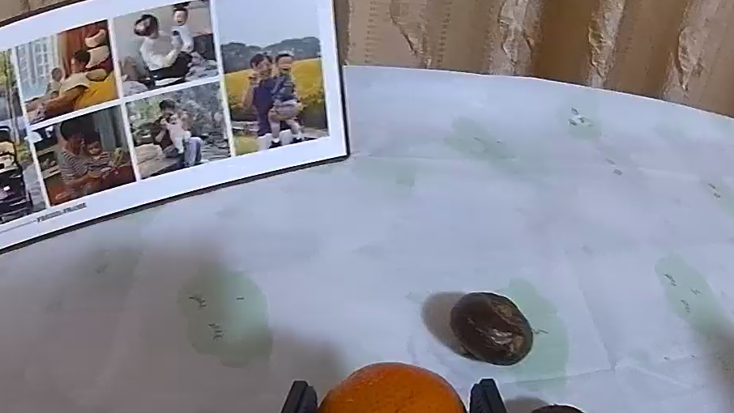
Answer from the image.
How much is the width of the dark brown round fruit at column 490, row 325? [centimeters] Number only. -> 3.9
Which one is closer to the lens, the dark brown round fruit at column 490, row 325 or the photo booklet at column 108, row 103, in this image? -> dark brown round fruit
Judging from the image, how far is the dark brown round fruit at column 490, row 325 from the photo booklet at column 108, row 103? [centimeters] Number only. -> 25.5
